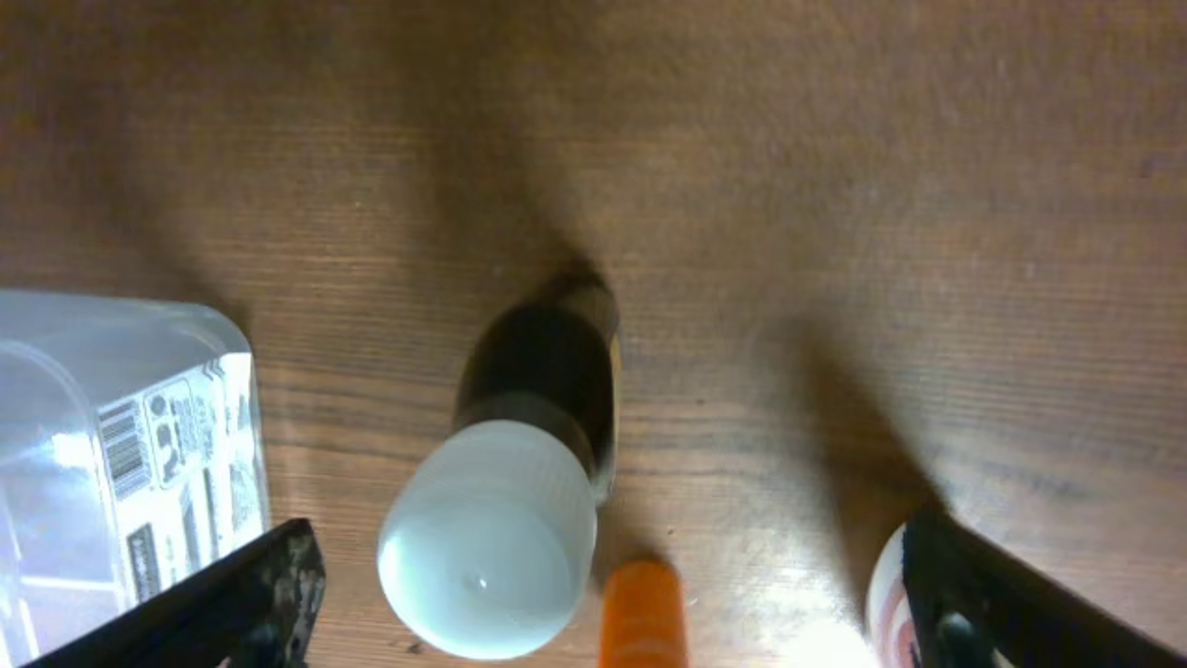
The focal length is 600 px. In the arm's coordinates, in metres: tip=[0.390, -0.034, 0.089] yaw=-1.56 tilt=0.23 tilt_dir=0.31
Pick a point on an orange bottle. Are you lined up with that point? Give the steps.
Orange bottle: pixel (644, 622)
Spot straight below the gripper: (586, 552)
Gap right in the image ~ 0.012 m
Gap up in the image ~ -0.068 m
Image right, in the arm's axes = (cos(yaw), sin(yaw)) = (cos(-1.56), sin(-1.56)) = (0.011, -1.000)
Image up, in the arm's axes = (-sin(yaw), cos(yaw)) = (1.000, 0.011)
Move = gap right * image right + gap up * image up = 0.012 * (0.011, -1.000) + (-0.068) * (1.000, 0.011) = (-0.068, -0.013) m
Target = tip + move = (0.390, -0.034) + (-0.068, -0.013) = (0.322, -0.047) m
Distance to move = sqrt((-0.068)**2 + (-0.013)**2) = 0.069 m
Lined up (within 0.02 m)? 0.069 >= 0.02, so no
